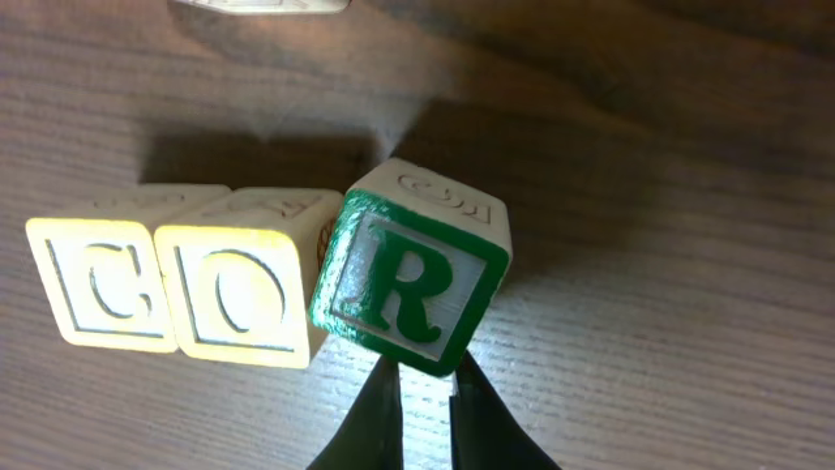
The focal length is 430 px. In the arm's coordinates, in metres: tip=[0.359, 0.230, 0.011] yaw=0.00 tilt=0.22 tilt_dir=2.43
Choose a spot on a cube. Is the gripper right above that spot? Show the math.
Cube: at (242, 248)
Where the gripper would land: (426, 341)
Error right in the image: about -0.030 m
Error up in the image: about 0.035 m
Image right, in the arm's axes = (cos(yaw), sin(yaw)) = (cos(0.00), sin(0.00)) = (1.000, 0.000)
Image up, in the arm's axes = (-sin(yaw), cos(yaw)) = (0.000, 1.000)
Move = error right * image right + error up * image up = -0.030 * (1.000, 0.000) + 0.035 * (0.000, 1.000) = (-0.030, 0.035) m
Target = tip + move = (0.359, 0.230) + (-0.030, 0.035) = (0.329, 0.265) m
Distance to move = sqrt((-0.030)^2 + 0.035^2) = 0.046 m
Lined up (within 0.02 m)? 0.046 >= 0.02, so no
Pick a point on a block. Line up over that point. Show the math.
Block: at (419, 255)
Where the gripper would land: (426, 341)
Error right in the image: about 0.004 m
Error up in the image: about 0.036 m
Image right, in the arm's axes = (cos(yaw), sin(yaw)) = (cos(0.00), sin(0.00)) = (1.000, 0.000)
Image up, in the arm's axes = (-sin(yaw), cos(yaw)) = (0.000, 1.000)
Move = error right * image right + error up * image up = 0.004 * (1.000, 0.000) + 0.036 * (0.000, 1.000) = (0.004, 0.036) m
Target = tip + move = (0.359, 0.230) + (0.004, 0.036) = (0.363, 0.266) m
Distance to move = sqrt(0.004^2 + 0.036^2) = 0.036 m
Already lined up (within 0.02 m)? 0.036 >= 0.02, so no
